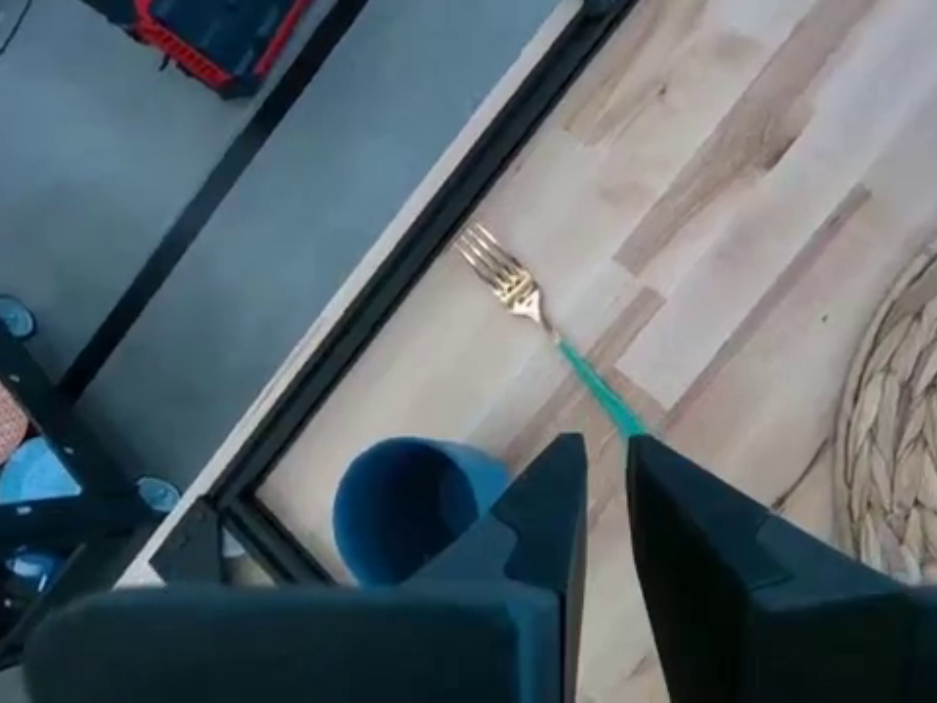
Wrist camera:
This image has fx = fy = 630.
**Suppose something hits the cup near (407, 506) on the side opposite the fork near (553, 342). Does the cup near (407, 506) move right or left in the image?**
right

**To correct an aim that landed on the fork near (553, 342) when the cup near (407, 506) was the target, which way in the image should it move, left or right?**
left

